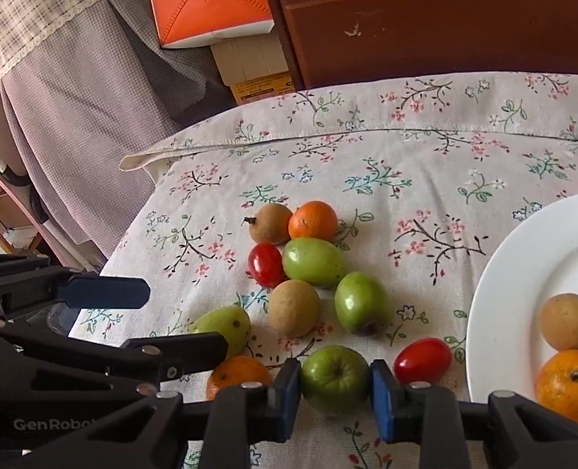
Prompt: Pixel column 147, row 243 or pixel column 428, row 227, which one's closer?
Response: pixel column 428, row 227

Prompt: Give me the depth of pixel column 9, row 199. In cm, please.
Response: 73.5 cm

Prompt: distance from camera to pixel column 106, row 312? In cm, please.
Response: 26.4 cm

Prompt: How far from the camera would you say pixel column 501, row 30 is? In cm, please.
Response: 27.1 cm

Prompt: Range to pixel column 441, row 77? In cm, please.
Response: 29.9 cm

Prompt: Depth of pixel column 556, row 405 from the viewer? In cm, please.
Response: 11.0 cm

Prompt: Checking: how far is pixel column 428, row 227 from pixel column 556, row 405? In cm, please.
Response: 13.3 cm

